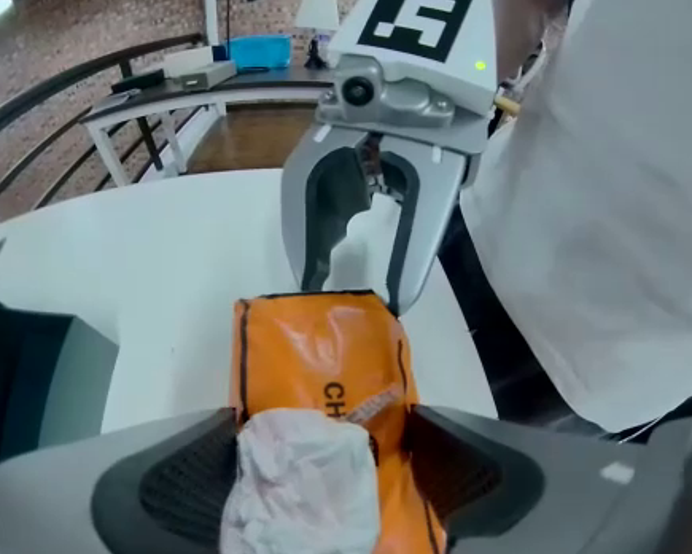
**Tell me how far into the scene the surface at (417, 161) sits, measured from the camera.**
4.8 inches

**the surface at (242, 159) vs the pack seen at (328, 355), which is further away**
The surface at (242, 159)

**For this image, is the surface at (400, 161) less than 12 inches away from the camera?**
Yes

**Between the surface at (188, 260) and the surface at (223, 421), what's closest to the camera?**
The surface at (223, 421)

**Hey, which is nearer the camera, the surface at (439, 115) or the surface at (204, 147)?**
The surface at (439, 115)

